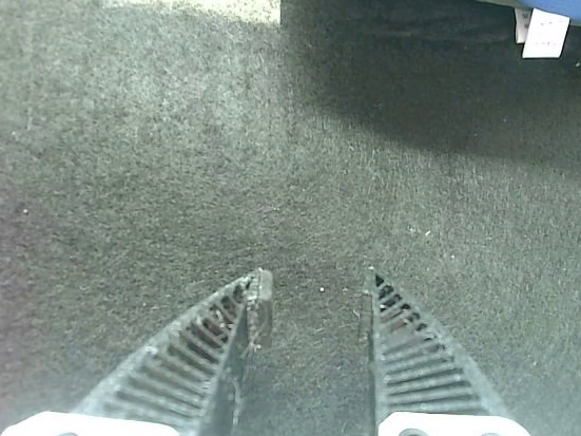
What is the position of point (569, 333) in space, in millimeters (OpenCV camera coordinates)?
(98, 40, 171)

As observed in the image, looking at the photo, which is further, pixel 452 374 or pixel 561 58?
pixel 561 58

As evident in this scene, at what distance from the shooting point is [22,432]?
0.075m

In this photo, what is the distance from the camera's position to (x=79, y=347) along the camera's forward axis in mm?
138

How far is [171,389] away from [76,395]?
0.063 meters

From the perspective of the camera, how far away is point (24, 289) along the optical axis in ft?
0.454

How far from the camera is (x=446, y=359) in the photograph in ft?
0.320

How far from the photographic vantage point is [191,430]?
82mm

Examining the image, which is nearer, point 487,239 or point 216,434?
point 216,434

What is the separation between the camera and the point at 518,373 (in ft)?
0.539

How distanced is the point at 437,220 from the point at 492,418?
0.096 metres

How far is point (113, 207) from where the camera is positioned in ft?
0.485

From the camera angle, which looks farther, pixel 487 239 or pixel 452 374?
pixel 487 239

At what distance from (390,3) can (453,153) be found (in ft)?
0.204

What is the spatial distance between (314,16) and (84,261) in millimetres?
116

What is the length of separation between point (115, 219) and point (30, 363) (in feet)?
0.153

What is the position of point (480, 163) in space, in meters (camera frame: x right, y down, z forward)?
(0.070, -0.020, 0.177)

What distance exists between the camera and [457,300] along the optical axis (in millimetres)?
165

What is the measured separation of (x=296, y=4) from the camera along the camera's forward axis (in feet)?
0.572

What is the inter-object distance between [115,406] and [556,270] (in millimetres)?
156

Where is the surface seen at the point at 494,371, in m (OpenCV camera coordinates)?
(0.068, 0.051, 0.163)
